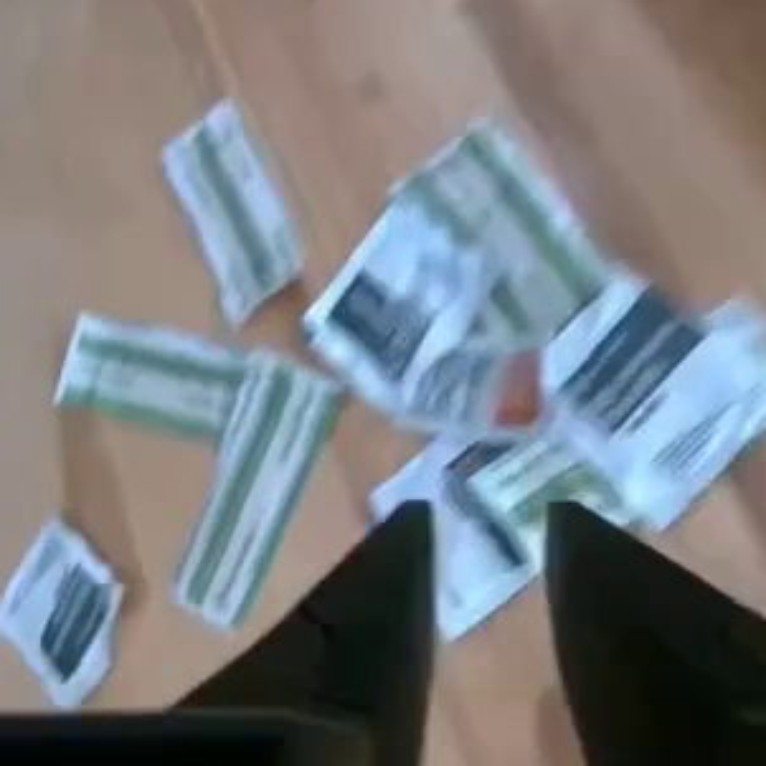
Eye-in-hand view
Prompt: Edge to edge, how wide is the small packet near (155, 376) in cm?
Response: Maybe 3.4 cm.

Prompt: Need the strip near (285, 412)'s length. I need it in cm.
Response: I make the strip near (285, 412) about 8.6 cm.

